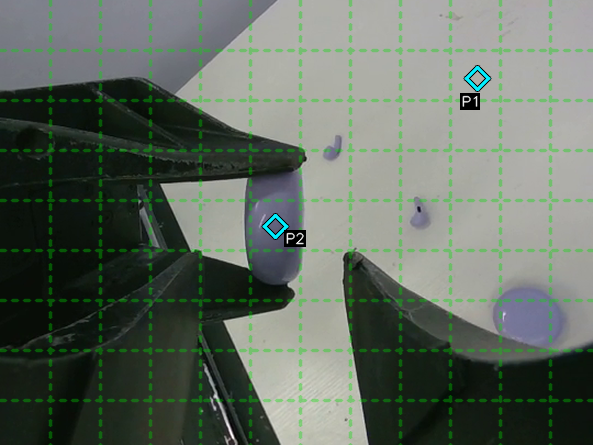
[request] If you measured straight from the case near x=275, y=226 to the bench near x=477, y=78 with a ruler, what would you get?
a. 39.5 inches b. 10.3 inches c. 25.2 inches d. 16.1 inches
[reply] d. 16.1 inches
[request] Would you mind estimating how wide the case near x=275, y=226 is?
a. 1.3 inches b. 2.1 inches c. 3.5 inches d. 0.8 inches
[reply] d. 0.8 inches
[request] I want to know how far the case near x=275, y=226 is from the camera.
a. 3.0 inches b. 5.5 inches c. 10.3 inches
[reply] b. 5.5 inches
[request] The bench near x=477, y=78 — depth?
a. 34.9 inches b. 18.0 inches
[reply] b. 18.0 inches
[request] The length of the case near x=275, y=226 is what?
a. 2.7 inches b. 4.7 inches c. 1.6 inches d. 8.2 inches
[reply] c. 1.6 inches
